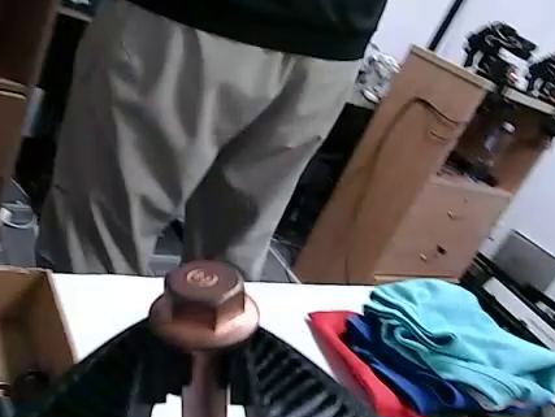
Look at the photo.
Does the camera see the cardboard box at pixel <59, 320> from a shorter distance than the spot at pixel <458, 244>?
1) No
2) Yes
2
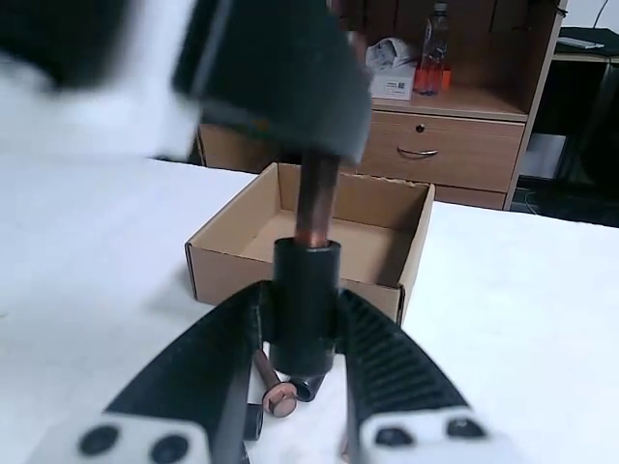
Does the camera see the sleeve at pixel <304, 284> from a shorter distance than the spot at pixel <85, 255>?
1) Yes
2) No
1
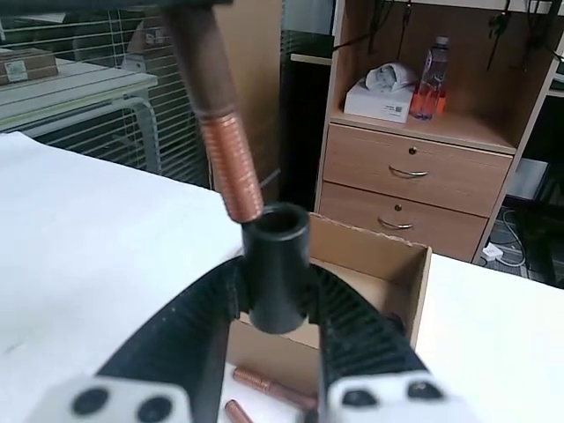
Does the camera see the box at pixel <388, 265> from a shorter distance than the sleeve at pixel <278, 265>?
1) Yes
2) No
2
